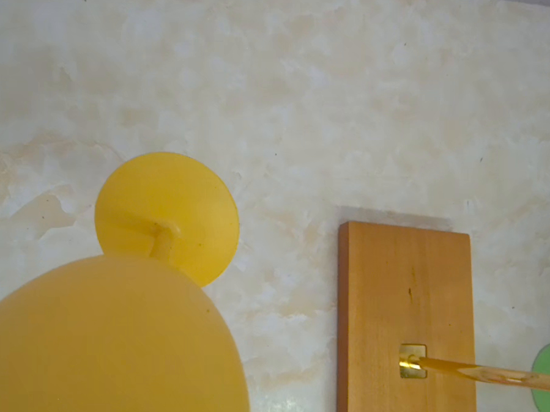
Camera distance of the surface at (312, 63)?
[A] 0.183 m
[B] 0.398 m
[B] 0.398 m
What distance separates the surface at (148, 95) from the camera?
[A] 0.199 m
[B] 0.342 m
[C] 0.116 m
[B] 0.342 m
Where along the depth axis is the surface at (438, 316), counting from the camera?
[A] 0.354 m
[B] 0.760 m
[A] 0.354 m
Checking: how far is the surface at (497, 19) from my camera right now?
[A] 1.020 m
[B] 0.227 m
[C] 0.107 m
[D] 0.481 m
[D] 0.481 m
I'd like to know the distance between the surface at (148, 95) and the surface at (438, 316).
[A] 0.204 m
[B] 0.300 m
[B] 0.300 m
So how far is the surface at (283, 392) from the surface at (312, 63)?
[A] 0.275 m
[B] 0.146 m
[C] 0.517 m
[A] 0.275 m
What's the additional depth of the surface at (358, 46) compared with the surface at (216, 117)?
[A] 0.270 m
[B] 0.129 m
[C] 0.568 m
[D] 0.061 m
[D] 0.061 m
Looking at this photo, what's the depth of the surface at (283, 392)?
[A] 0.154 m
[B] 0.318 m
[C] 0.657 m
[B] 0.318 m
